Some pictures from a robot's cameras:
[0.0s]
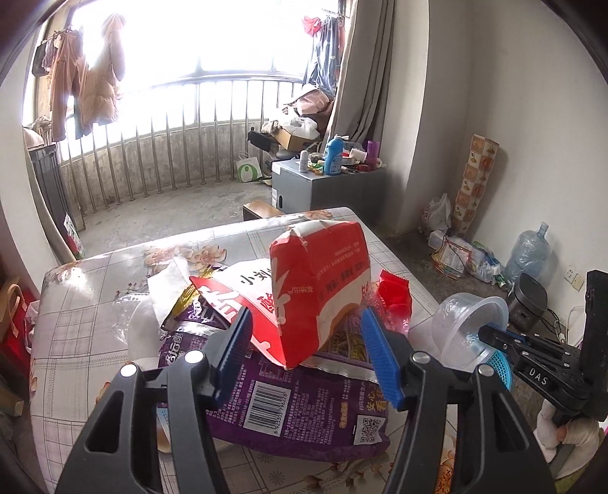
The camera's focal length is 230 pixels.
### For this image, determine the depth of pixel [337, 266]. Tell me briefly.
The camera is 7.9 inches from pixel [337, 266].

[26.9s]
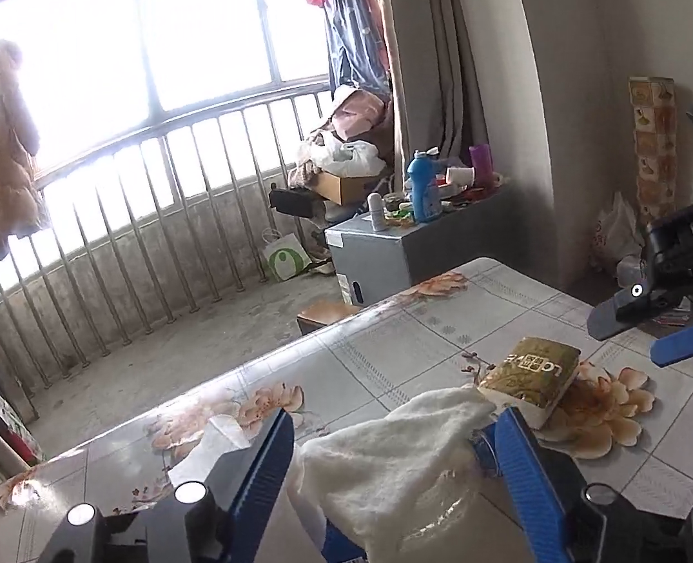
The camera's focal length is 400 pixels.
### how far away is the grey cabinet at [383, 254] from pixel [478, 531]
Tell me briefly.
Straight line: 35.7 inches.

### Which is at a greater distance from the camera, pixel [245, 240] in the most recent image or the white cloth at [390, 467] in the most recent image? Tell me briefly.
Farther: pixel [245, 240] in the most recent image

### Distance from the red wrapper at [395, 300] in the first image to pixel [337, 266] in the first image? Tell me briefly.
It comes to 5.4 inches.

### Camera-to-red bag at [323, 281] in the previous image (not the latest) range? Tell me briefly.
Roughly 7.0 inches.

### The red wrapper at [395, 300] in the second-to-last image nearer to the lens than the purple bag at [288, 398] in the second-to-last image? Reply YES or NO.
NO

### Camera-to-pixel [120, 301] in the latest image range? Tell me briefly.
I'd say 76.6 inches.

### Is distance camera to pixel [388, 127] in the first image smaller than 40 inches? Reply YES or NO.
NO

